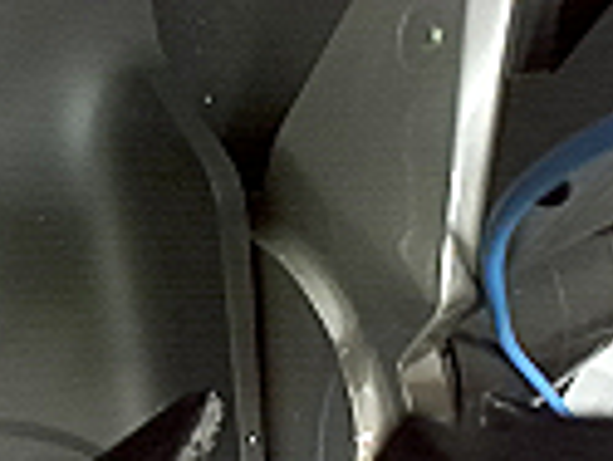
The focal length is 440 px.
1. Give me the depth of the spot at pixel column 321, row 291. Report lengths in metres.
0.135 metres.
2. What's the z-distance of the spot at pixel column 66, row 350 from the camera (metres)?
0.152 metres.
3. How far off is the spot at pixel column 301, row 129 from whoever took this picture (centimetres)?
13.8 centimetres.
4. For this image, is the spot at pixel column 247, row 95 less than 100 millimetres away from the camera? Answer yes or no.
No.
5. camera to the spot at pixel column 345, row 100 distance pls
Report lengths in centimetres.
12.6 centimetres.
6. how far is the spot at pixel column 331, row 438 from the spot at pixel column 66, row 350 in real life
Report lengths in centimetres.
9.9 centimetres.
